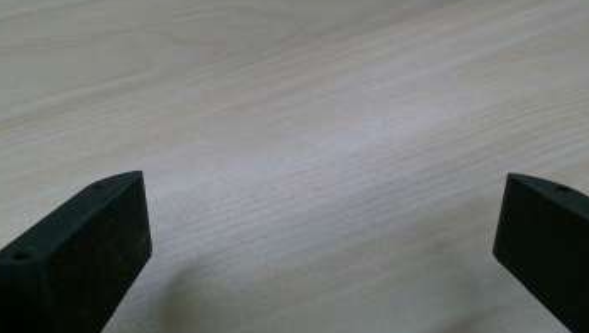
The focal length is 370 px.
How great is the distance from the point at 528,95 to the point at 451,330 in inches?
5.16

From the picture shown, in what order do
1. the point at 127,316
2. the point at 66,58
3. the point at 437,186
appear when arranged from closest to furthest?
the point at 127,316 < the point at 437,186 < the point at 66,58

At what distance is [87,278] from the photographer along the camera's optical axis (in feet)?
0.241

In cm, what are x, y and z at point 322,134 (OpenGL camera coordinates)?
(1.4, 1.6, -18.1)

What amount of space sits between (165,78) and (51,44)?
0.249 feet

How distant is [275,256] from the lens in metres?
0.152

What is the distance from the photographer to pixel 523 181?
9.2cm

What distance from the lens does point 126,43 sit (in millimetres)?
210

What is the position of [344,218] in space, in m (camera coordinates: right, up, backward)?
(0.021, -0.023, -0.160)

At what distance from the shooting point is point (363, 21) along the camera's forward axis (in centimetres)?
22.0

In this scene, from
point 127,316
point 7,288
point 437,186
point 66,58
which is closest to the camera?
point 7,288

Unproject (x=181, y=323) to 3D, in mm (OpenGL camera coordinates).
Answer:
(-42, -59, -138)

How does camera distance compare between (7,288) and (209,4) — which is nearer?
(7,288)

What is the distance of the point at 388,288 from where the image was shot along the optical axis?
146 mm

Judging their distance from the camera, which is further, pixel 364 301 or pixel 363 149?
pixel 363 149

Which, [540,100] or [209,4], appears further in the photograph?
[209,4]

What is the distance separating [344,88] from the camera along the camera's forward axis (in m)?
0.195

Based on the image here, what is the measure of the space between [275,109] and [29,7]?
17.6 cm

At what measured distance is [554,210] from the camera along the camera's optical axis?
84 mm

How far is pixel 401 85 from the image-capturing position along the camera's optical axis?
197 mm

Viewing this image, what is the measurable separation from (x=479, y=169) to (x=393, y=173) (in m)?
0.041

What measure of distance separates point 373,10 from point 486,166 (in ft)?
0.382

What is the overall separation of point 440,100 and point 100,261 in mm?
173
